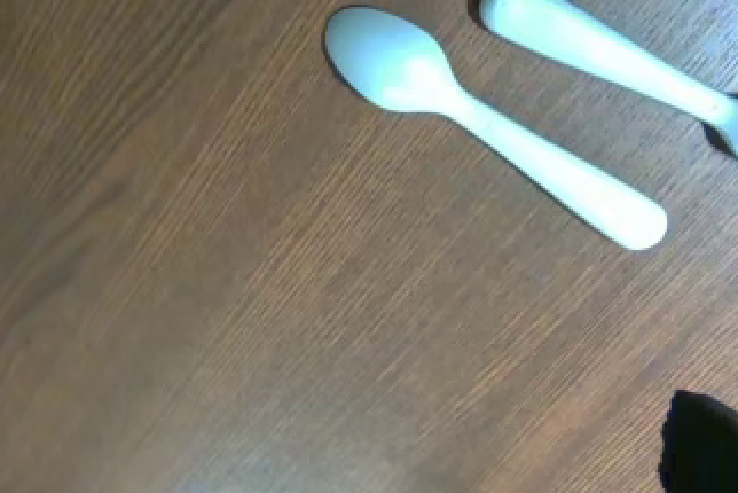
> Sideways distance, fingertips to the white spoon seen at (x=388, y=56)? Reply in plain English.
The left/right gap between the gripper fingers and the white spoon seen at (x=388, y=56) measures 4.5 cm right.
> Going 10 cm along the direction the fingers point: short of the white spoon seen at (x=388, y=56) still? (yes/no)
Yes.
